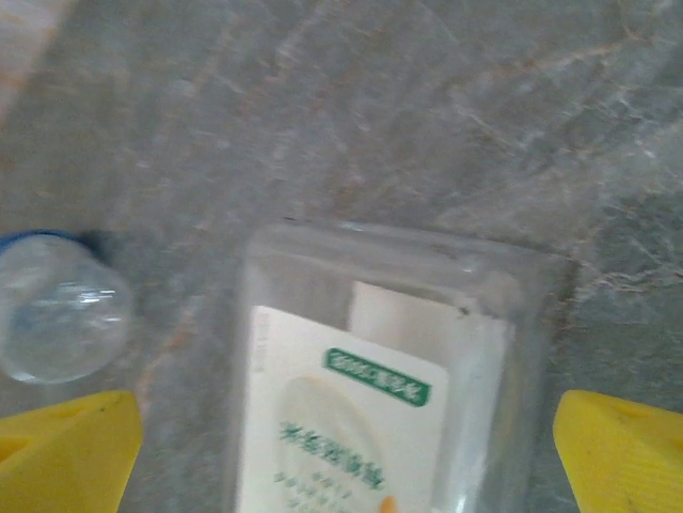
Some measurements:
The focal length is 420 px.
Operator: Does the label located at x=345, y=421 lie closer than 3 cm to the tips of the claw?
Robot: Yes
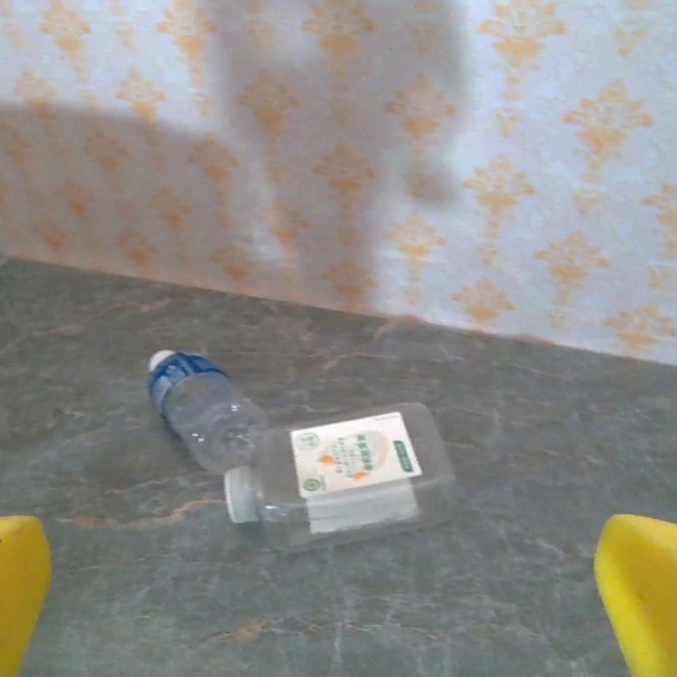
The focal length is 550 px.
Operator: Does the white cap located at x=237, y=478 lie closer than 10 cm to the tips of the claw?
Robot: No
